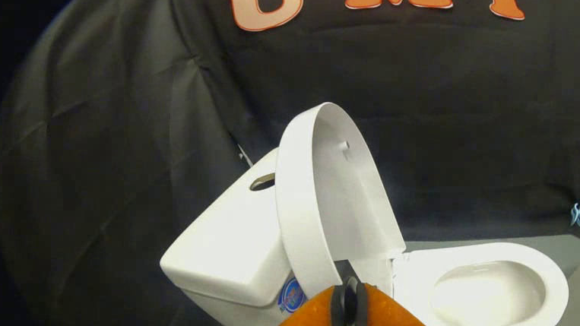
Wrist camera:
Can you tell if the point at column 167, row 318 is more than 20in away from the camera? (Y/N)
Y

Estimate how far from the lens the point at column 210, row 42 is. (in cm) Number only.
94

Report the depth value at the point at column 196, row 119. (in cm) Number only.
96

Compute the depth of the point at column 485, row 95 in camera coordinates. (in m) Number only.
0.66

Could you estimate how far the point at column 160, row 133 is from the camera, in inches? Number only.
33

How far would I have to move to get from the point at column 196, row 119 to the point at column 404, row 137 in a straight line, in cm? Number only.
83

